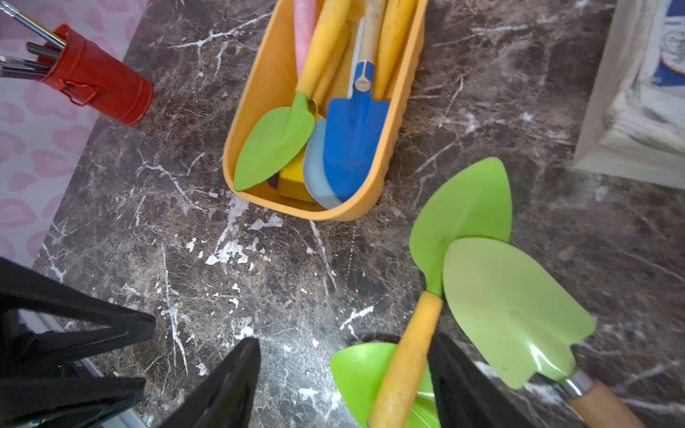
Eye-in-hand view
> Treating the image as a 2D array with row 0 at the bottom, is the shovel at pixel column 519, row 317 in a lower-numbered row than the yellow handle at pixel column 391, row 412?
no
> From the camera's view, does putting your hand on the right side of the yellow handle and pushing move the yellow handle toward the shovel?
no
> Which way would a fan aimed from the yellow handle at the shovel push the air, right or left as seen by the camera?
right
> If you slide a sheet of paper up over the printed photo from its bottom edge, which of the yellow handle or the shovel gets hidden first?
the yellow handle
